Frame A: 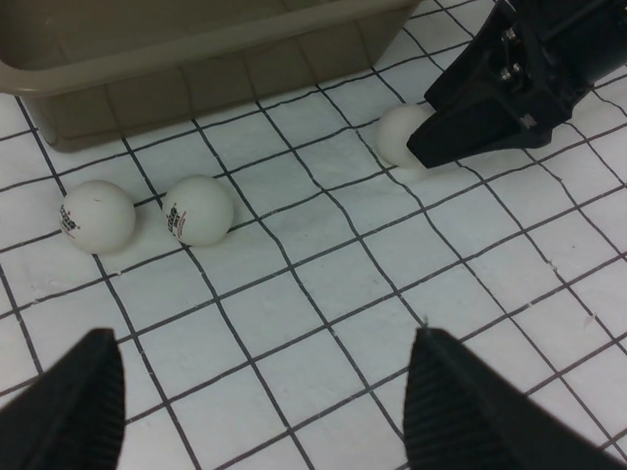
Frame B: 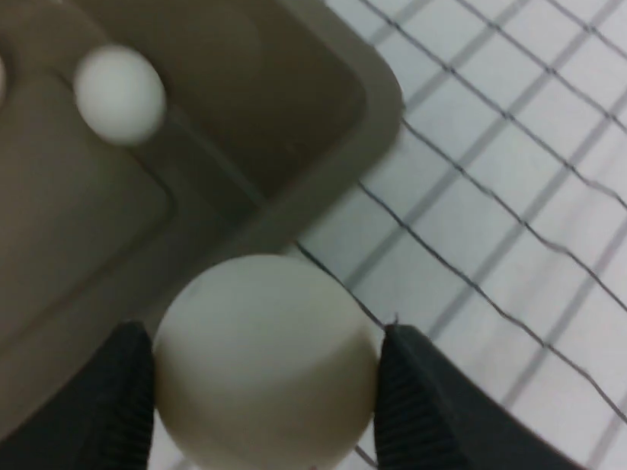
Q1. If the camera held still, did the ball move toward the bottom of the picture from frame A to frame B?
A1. No

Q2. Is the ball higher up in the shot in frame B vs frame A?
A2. Yes

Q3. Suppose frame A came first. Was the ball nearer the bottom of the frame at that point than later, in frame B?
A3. Yes

